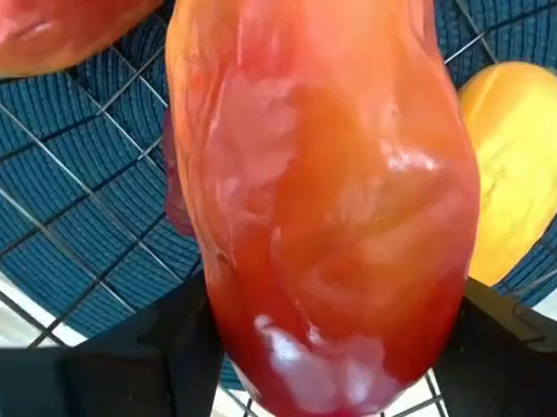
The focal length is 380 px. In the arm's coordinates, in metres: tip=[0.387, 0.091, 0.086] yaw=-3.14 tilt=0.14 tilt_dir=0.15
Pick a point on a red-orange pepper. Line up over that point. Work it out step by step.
Red-orange pepper: pixel (327, 160)
Going straight down, the gripper lands at: (319, 274)
Offset right in the image ≈ 0.001 m
Offset up in the image ≈ 0.044 m
Image right, in the arm's axes = (cos(yaw), sin(yaw)) = (cos(-3.14), sin(-3.14)) = (-1.000, -0.002)
Image up, in the arm's axes = (-sin(yaw), cos(yaw)) = (0.002, -1.000)
Move = offset right × image right + offset up × image up = 0.001 × (-1.000, -0.002) + 0.044 × (0.002, -1.000) = (-0.001, -0.044) m
Goal = tip + move = (0.387, 0.091) + (-0.001, -0.044) = (0.386, 0.047) m
Distance to move = √((-0.001)² + (-0.044)²) = 0.044 m
Lined up already (within 0.02 m)? 0.044 ≥ 0.02, so no
